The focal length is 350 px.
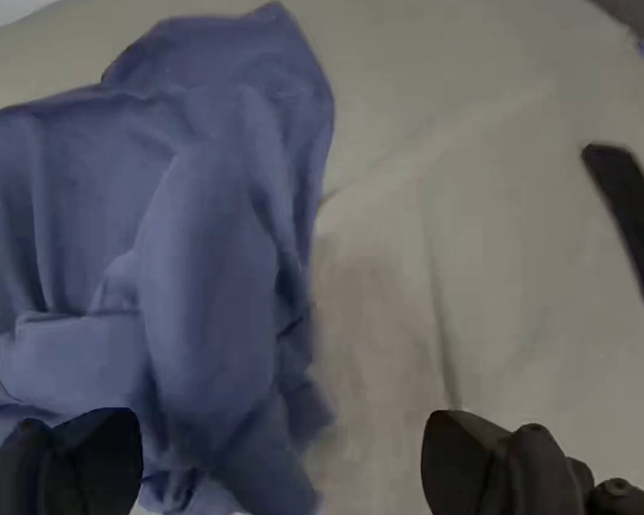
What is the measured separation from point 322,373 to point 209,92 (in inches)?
8.88

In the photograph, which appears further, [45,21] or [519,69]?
[45,21]

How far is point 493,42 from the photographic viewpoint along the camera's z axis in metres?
0.319

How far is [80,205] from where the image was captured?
7.86 inches

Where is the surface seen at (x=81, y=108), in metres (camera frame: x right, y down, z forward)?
(-0.223, -0.142, 0.252)

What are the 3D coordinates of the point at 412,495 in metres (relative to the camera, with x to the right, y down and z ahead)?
(0.045, 0.111, 0.136)

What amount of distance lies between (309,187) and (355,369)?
0.371ft

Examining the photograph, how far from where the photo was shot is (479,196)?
0.215m

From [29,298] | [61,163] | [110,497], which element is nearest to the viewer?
[110,497]

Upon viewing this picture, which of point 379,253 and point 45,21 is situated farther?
point 45,21

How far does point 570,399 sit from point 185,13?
0.567 m

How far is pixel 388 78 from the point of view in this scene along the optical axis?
0.273 metres

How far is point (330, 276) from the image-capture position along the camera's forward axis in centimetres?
18.6

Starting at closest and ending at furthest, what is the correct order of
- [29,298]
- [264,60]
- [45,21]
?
[29,298], [264,60], [45,21]

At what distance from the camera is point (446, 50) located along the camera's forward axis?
30.2 cm

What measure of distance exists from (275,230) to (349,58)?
202 mm

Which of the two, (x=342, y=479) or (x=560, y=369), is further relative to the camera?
(x=560, y=369)

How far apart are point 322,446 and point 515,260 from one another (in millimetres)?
153

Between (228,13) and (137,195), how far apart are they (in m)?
0.309

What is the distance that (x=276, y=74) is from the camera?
26.8 centimetres

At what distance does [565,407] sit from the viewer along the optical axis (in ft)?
0.500

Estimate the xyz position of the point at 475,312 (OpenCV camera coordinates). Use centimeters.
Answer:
(8.5, 3.0, 17.9)

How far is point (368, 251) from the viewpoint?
19.4 centimetres
